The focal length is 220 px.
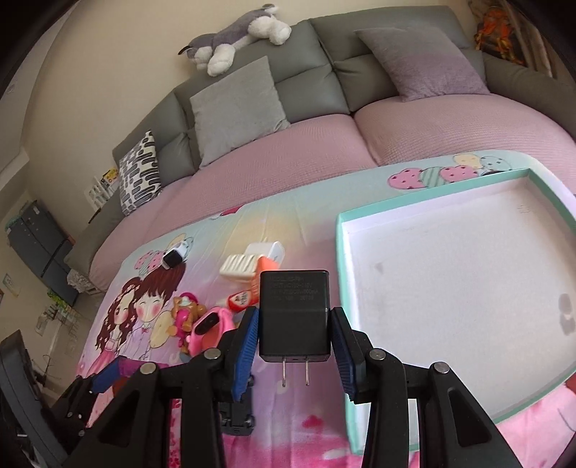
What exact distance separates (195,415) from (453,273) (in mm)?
213

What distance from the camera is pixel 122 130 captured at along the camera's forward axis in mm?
1126

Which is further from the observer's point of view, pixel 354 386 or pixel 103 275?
pixel 103 275

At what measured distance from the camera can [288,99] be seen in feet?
2.395

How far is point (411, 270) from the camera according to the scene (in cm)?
18.8

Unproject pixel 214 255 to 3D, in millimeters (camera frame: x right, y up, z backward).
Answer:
(-128, -1, -347)

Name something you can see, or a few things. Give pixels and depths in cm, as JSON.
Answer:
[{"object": "black toy car", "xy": [236, 419], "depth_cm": 14.6}, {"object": "black plug adapter", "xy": [294, 315], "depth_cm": 11.7}, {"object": "tray", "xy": [340, 259], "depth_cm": 20.2}]

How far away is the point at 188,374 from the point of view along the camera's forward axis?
63mm

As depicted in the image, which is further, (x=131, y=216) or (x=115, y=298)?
(x=131, y=216)

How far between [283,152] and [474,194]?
1.526 feet

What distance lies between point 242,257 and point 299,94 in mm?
800

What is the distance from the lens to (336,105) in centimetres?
72.8

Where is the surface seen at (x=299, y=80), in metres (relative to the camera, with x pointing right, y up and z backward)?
(0.031, 0.716, -0.706)

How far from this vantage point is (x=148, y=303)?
1.102 ft

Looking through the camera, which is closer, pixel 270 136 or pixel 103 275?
pixel 270 136

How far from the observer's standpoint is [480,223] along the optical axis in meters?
0.175

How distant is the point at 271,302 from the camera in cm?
12.0

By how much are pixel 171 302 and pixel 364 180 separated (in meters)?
0.359
